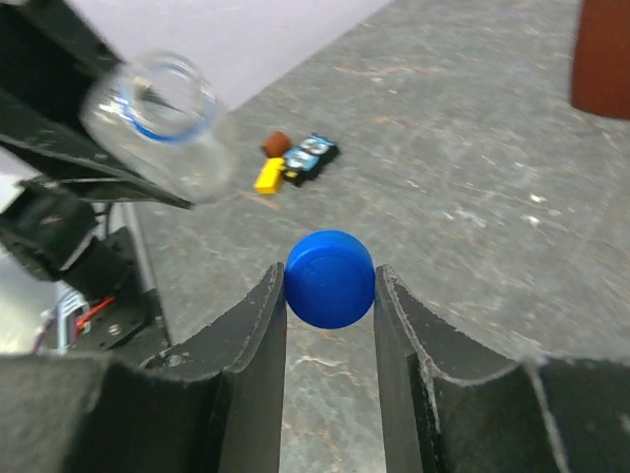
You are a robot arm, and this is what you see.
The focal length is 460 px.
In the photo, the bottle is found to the left of the gripper.
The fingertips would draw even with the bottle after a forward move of 47 mm.
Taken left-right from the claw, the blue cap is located 1 mm left.
